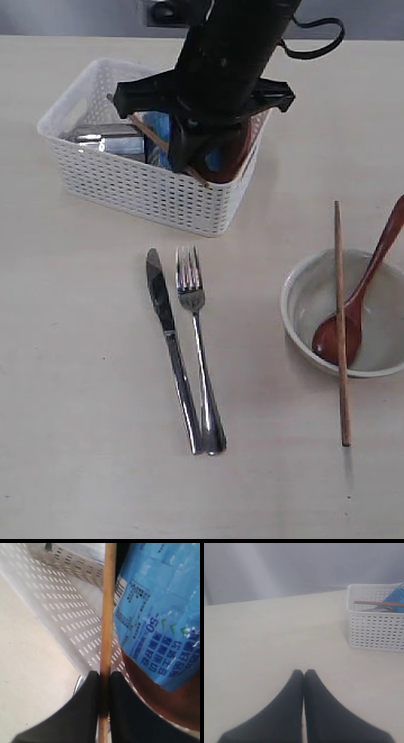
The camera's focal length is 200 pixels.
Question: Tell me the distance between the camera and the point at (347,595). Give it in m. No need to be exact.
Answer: About 0.45 m.

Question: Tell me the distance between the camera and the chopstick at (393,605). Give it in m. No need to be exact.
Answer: About 0.42 m.

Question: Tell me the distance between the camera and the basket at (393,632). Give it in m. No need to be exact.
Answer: About 0.39 m.

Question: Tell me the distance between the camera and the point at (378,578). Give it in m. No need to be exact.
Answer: About 0.73 m.

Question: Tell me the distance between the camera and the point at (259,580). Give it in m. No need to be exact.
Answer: About 0.66 m.

